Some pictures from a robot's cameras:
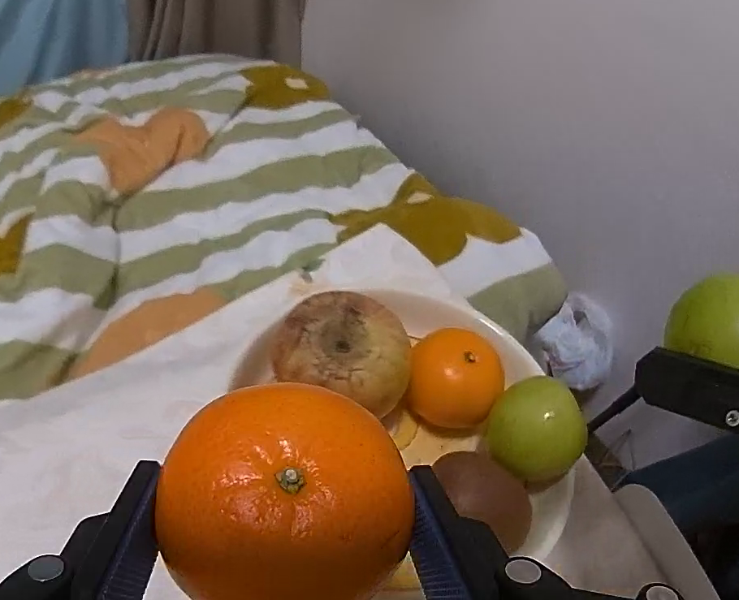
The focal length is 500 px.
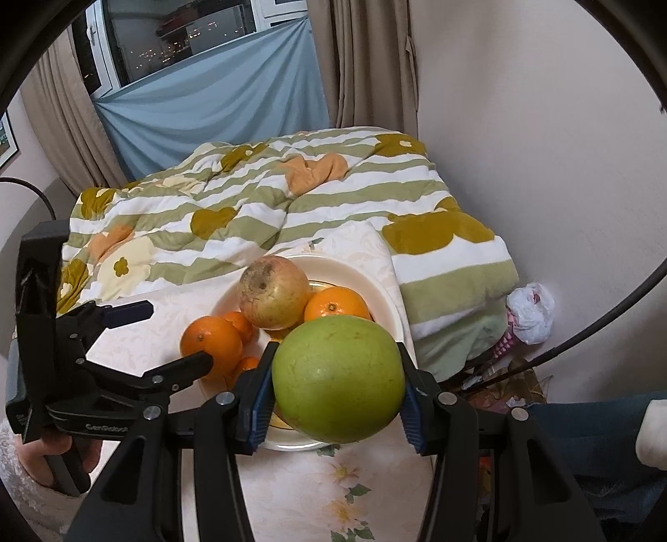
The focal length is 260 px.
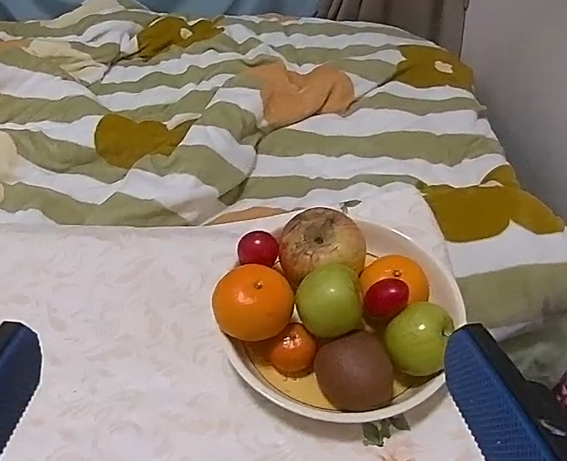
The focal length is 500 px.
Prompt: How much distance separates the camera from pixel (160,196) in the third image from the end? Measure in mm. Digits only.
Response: 687

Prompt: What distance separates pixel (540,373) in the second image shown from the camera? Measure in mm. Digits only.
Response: 520

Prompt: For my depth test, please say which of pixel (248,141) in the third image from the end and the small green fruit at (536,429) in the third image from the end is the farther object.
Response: pixel (248,141) in the third image from the end

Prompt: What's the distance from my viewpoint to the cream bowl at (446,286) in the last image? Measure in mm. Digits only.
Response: 402

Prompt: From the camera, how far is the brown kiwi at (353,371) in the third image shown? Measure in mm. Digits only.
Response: 336

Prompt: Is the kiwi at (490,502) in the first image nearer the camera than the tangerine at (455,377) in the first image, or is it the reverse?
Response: kiwi

